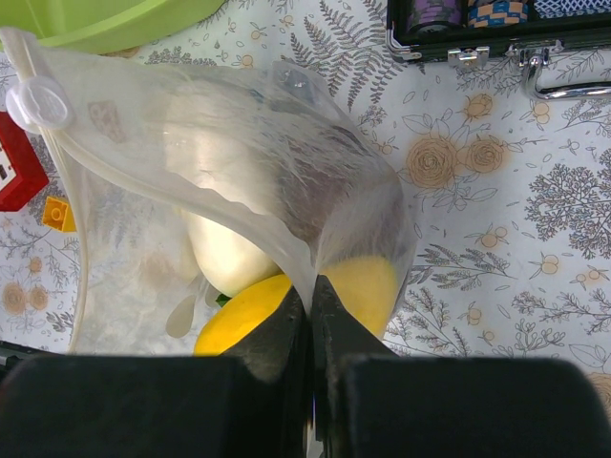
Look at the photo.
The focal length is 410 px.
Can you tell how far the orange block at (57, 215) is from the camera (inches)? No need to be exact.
18
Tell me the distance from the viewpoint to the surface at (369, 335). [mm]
92
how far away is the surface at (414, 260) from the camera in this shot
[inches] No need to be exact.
13
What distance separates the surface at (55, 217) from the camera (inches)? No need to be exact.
18
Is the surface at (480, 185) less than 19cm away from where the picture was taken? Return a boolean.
False
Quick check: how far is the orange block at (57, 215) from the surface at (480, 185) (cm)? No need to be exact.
42
